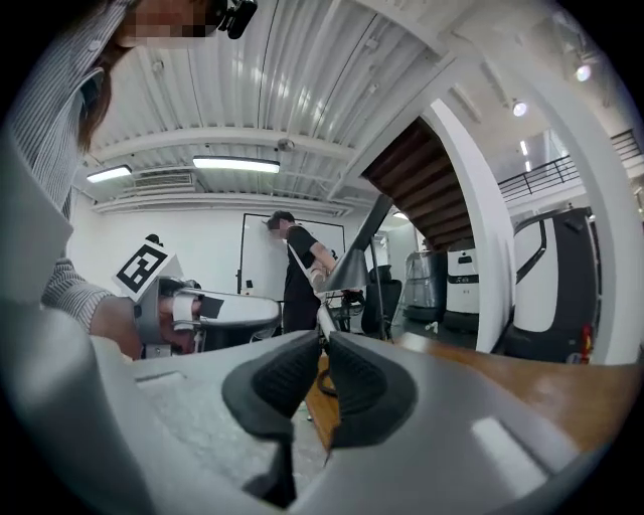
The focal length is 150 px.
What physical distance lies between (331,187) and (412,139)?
1.595 m

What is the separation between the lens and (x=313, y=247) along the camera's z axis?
3.329 ft

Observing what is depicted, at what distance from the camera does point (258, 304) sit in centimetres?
14.5

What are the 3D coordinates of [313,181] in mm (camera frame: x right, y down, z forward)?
(-202, -1435, 2701)

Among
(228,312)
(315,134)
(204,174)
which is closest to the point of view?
(228,312)

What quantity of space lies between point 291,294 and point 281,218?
24.37 inches

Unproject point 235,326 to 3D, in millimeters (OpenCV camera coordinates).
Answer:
(-85, 67, 127)

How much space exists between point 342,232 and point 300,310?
1173mm

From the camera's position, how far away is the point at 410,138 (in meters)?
1.448

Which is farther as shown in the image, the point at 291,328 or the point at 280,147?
the point at 280,147

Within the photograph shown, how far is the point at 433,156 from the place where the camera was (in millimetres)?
1529

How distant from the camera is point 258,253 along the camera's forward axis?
1375 millimetres

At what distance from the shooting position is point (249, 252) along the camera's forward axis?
1.343 m

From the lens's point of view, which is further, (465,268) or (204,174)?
(204,174)

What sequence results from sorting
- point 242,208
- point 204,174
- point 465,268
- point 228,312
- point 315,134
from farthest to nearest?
point 242,208 > point 204,174 > point 315,134 > point 465,268 > point 228,312

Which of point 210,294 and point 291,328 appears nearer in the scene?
point 210,294

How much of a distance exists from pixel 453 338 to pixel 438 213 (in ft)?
6.626

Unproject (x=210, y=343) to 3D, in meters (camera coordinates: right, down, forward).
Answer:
(-0.118, 0.090, 0.124)

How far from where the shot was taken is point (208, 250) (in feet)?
8.065

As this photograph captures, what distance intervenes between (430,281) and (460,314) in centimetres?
67.9

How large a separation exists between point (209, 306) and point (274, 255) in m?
1.364

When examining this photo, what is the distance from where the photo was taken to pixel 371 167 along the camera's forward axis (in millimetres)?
2193

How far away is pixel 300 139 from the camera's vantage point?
164.4 centimetres
